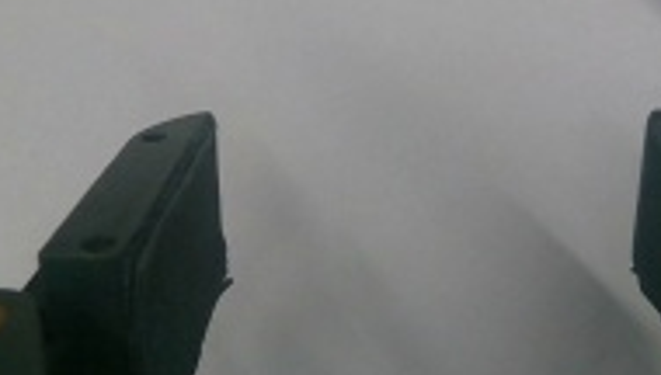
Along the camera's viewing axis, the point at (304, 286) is 12.2 cm out.
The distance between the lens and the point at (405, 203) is 12.6 cm.
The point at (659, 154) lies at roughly 8.9 cm from the camera.
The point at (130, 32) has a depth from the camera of 14.8 cm.
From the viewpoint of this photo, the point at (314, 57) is 14.1 cm away.
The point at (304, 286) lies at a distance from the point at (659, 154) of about 5.8 cm.
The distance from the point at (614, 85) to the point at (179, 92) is 7.9 cm.
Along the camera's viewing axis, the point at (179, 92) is 14.1 cm out.
